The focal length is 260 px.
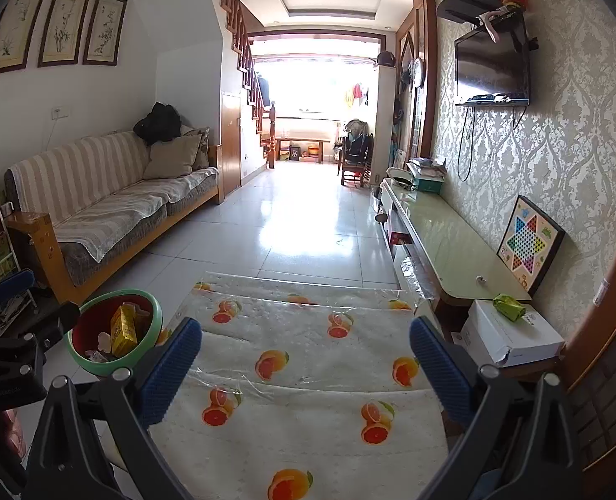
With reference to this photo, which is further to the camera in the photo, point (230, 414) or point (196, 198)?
point (196, 198)

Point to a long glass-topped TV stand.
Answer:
(444, 242)

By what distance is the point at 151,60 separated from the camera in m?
1.748

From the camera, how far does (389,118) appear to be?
2814 millimetres

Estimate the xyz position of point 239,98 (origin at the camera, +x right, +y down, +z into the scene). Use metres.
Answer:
(-0.783, -1.751, 2.510)

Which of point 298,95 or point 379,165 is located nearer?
point 379,165

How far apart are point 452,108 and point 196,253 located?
2.047 m

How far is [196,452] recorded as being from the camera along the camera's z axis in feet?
0.838

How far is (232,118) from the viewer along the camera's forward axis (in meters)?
2.447

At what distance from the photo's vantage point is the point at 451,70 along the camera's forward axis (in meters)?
1.299

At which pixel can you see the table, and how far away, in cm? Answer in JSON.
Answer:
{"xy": [307, 463], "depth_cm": 26.3}

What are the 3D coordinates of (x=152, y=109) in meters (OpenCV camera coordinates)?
(-1.593, -1.441, 1.983)

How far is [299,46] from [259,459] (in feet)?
15.055

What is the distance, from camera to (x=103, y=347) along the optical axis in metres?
0.407

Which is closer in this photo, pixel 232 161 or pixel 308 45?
pixel 232 161

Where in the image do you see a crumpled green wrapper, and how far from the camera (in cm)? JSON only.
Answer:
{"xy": [509, 306], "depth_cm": 57.6}

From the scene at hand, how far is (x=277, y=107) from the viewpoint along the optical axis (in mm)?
4045

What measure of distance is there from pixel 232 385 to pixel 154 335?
18.4 centimetres

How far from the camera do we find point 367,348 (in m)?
0.464

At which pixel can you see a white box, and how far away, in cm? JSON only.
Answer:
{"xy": [512, 339], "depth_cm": 48.8}

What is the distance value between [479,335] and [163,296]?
1.392 metres
